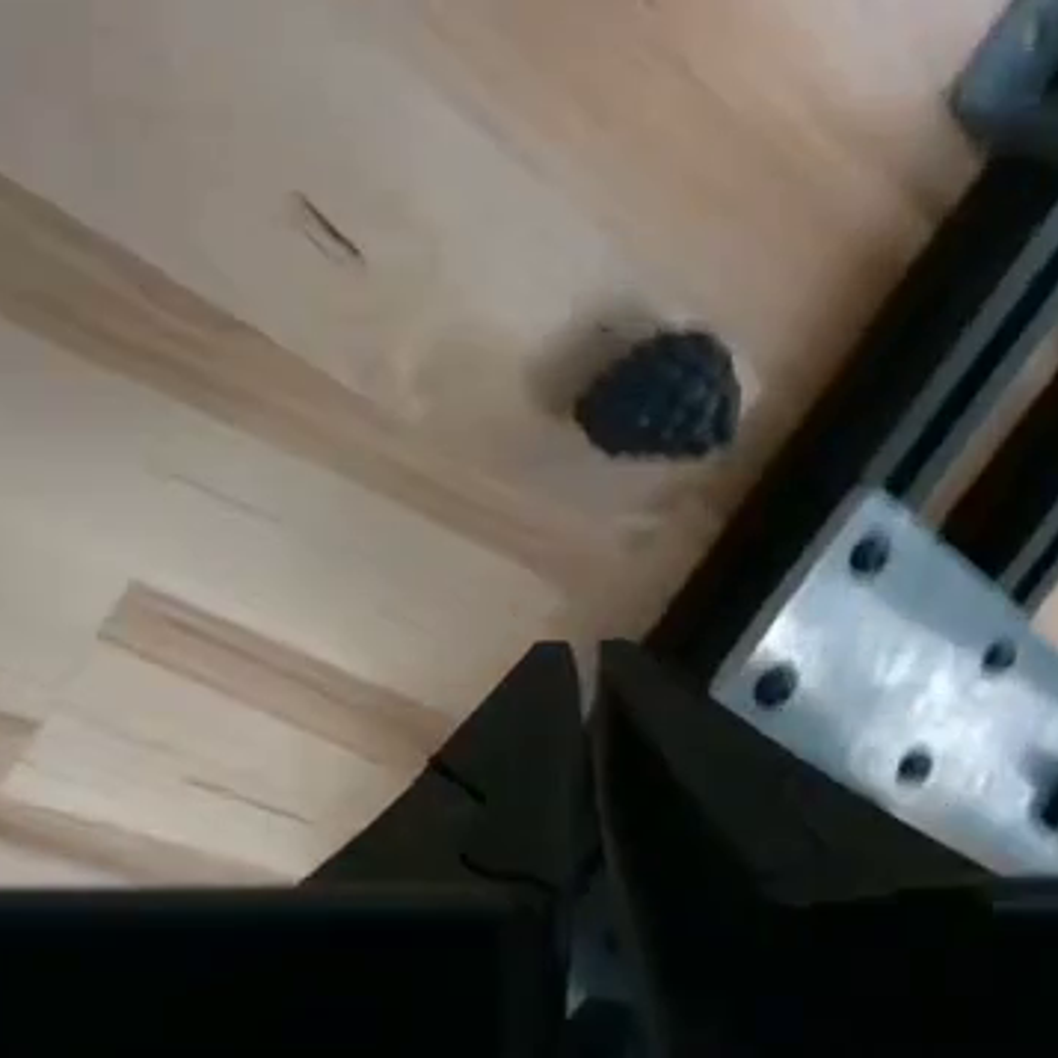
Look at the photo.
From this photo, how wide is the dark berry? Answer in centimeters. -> 2.8 centimeters
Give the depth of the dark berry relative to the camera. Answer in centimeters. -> 16.4 centimeters
